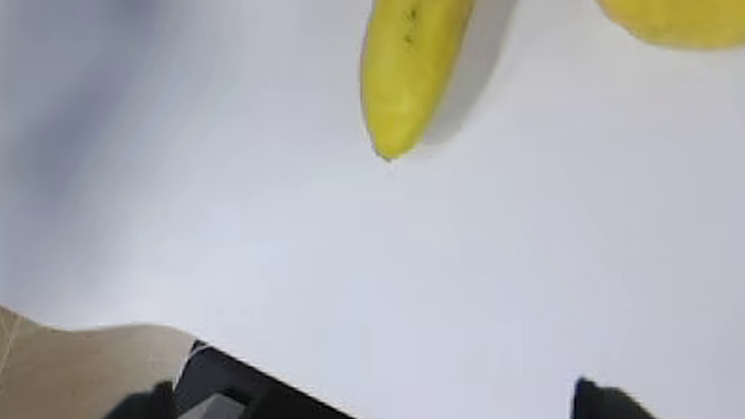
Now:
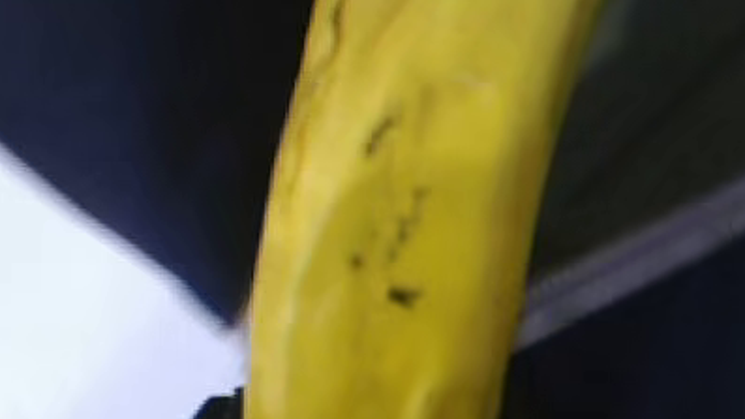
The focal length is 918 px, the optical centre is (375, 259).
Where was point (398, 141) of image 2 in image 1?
out of view
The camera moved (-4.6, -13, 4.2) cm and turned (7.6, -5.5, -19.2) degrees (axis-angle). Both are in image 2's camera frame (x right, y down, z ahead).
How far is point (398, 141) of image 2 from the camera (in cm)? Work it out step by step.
In image 1: out of view, so can't triangulate
Depth ≈ 9.5 cm
